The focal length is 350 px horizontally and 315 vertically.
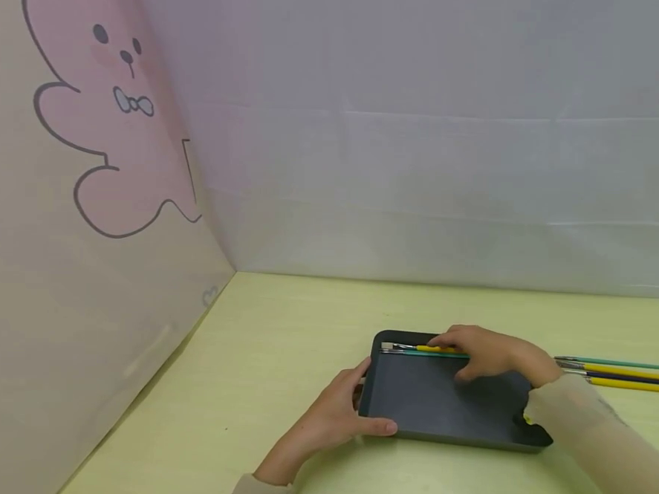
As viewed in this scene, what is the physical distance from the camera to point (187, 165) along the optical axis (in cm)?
75.7

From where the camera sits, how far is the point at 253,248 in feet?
2.56

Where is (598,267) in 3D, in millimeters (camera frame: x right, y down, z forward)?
(509, 45, 608)

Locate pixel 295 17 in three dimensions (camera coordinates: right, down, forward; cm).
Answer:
(-5.0, -38.7, 54.7)

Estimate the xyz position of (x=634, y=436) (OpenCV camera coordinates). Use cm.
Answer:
(30.6, 21.3, 32.0)

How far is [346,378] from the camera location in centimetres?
52.3

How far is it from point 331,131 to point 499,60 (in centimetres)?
28.2

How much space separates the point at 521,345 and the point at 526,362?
0.03m

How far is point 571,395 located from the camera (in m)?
0.35

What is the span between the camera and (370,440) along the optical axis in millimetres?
507

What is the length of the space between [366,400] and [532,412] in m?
0.25

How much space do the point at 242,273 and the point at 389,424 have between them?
0.50 m

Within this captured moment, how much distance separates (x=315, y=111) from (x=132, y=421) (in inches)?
23.95

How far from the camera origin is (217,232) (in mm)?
799

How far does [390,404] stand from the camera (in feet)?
1.74

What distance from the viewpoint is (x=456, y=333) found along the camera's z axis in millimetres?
512

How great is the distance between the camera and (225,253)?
818 millimetres
